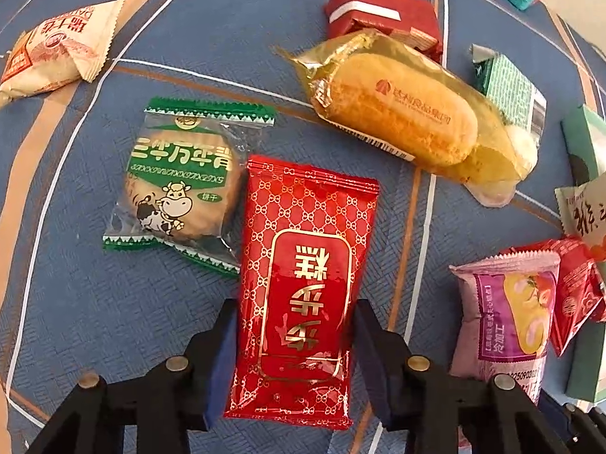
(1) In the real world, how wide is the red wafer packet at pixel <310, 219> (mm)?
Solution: ~45 millimetres.
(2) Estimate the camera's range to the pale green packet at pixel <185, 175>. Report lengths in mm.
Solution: ~114 millimetres.
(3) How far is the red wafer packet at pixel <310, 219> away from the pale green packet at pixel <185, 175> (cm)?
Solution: ~5.4 centimetres.
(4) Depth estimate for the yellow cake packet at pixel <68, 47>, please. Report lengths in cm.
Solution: ~11.1 centimetres.
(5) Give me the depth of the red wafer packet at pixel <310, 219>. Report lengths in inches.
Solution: ~4.8 inches.
